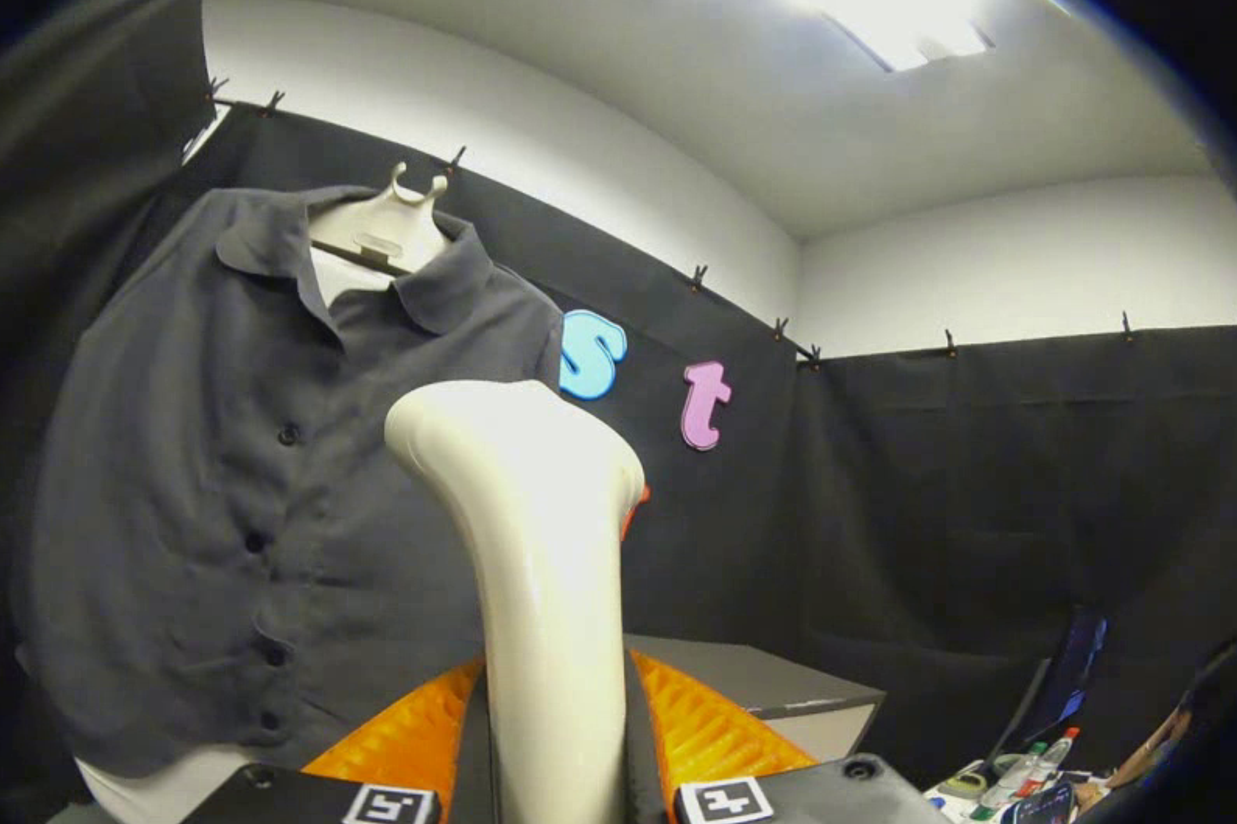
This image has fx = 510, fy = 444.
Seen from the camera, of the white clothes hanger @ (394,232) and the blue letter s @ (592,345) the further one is the blue letter s.
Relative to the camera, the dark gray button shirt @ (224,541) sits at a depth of 31 cm.
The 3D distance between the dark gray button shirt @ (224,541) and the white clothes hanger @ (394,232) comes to 35 cm.
